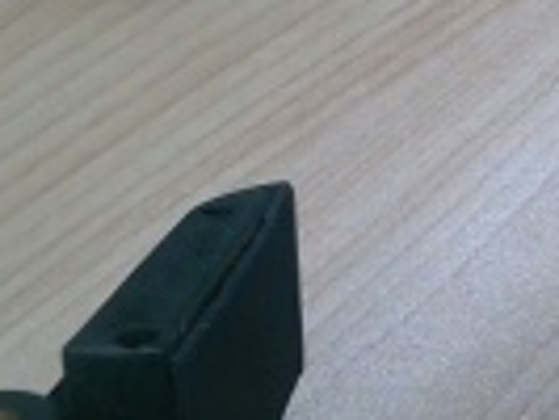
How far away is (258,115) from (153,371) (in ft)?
0.357

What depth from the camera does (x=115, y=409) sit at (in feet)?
0.234

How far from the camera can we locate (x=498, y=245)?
0.147 metres

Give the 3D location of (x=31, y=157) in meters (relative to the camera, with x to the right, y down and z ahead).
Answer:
(-0.043, -0.010, 0.178)

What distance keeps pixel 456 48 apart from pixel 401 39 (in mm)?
11

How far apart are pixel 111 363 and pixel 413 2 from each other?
0.132 metres

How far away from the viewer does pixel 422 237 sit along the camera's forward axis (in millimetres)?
151

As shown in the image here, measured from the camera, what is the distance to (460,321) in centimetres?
14.0

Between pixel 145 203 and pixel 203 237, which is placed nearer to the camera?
pixel 203 237

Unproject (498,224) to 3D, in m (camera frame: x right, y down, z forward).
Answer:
(0.037, 0.002, 0.149)

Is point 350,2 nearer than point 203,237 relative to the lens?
No

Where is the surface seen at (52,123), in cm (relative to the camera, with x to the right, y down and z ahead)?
(-4.1, -1.6, 18.3)

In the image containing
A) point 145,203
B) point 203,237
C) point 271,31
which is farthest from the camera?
point 271,31

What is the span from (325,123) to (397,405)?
0.188ft

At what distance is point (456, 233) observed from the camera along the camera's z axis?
150 millimetres

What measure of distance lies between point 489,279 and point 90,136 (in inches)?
3.14

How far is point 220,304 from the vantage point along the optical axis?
0.077 meters

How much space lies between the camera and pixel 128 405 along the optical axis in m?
0.071

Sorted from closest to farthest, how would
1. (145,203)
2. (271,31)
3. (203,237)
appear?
(203,237), (145,203), (271,31)

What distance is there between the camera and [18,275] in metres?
0.163

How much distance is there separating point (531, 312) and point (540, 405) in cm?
1.6

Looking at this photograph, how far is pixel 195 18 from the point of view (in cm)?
19.3
